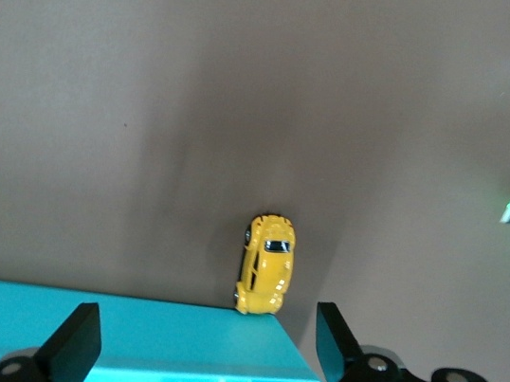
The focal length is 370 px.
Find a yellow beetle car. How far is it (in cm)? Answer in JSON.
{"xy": [265, 271], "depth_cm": 35.5}
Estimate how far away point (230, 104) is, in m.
0.328
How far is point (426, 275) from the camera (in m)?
0.443
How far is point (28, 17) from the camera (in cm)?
27.4
